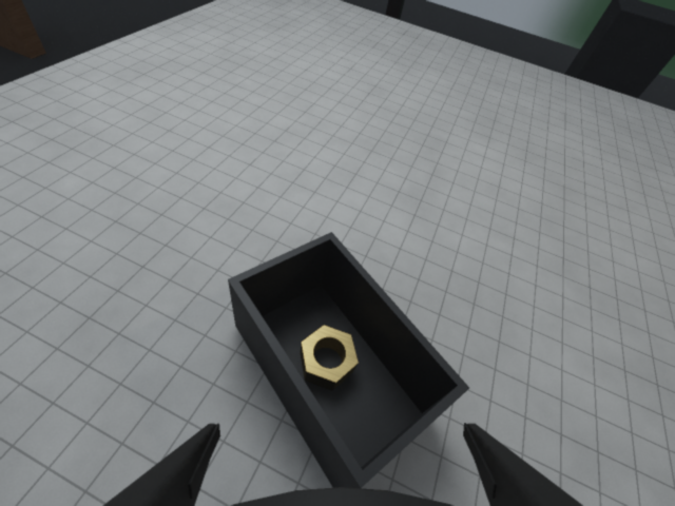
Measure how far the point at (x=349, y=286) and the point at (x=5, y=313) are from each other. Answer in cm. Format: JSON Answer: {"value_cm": 21.8}
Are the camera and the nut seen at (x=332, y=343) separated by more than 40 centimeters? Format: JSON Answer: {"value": false}
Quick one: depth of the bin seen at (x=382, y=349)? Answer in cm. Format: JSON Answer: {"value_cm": 23.0}
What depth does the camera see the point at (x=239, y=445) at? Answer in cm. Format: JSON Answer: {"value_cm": 19.9}
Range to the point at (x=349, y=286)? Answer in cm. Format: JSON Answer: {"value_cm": 23.1}
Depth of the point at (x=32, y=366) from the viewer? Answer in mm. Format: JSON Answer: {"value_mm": 208}
